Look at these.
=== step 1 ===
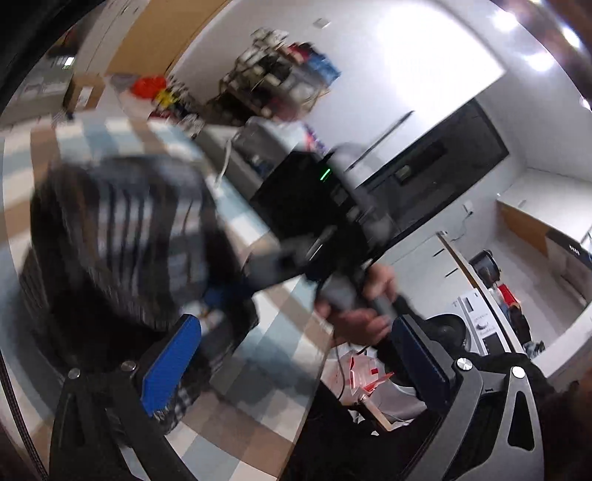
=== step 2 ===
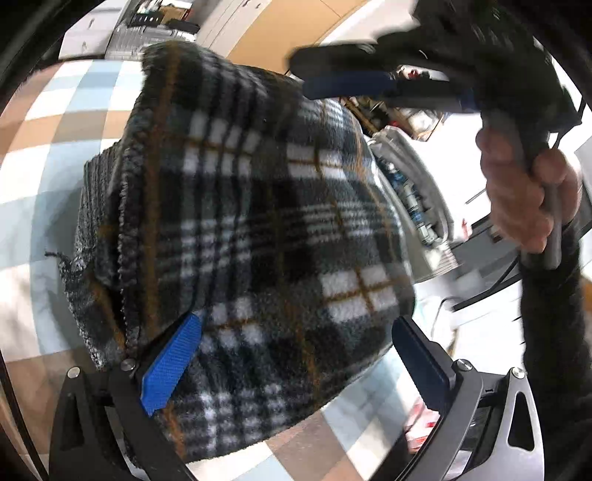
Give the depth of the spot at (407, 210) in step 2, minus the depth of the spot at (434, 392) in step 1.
0.407 meters
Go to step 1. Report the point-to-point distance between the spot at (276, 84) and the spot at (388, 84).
0.784 meters
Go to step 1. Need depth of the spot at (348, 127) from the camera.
1.380 meters
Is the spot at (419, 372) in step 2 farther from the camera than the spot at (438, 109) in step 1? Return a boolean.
false
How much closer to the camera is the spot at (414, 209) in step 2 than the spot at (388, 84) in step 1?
0.705 meters
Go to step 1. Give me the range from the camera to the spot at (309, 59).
1.010 meters
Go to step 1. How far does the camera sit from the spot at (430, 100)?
1.130 meters
